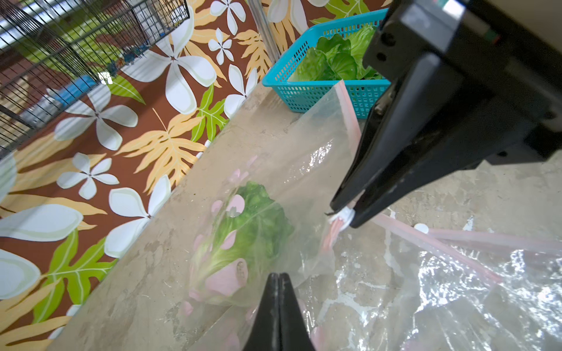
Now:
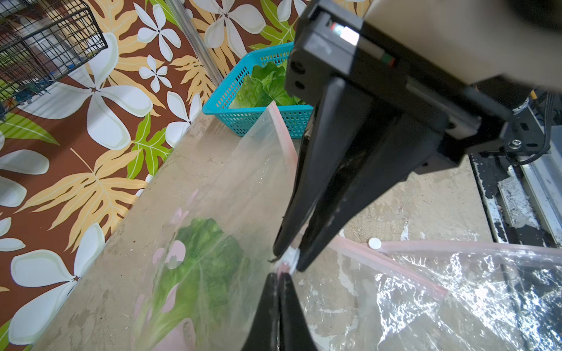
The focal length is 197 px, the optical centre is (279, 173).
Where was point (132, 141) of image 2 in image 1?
[197, 108]
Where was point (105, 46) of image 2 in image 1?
[188, 17]
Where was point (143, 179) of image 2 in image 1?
[203, 143]
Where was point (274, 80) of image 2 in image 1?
[338, 54]
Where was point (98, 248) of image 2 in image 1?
[166, 196]
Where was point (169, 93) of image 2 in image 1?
[230, 66]
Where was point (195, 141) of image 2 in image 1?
[250, 113]
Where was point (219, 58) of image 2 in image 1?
[279, 33]
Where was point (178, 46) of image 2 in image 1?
[243, 20]
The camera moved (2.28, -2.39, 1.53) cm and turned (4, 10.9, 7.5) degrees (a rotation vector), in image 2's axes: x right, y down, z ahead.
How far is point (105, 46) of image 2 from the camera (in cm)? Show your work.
Match in image 1: (188, 17)
Lens distortion: small, but non-square pixels can throw off triangulation
Depth by eye ≈ 37.6 cm
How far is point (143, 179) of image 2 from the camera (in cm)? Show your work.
Match in image 1: (203, 143)
Lens distortion: small
With the camera's turn undone = (203, 143) rotated by (-4, -10.9, -7.5) degrees = (154, 168)
Disparity in x = 154 − 143 = 11 px
Pixels from centre = 154 − 279 = -125 px
Depth = (focal length × move right − pixels from centre × move ahead) ÷ disparity = (197 × 2.28 − (-125) × 1.53) ÷ 11 = (449.16 − (-191.25)) ÷ 11 = 640.41 ÷ 11 = 58.2 cm
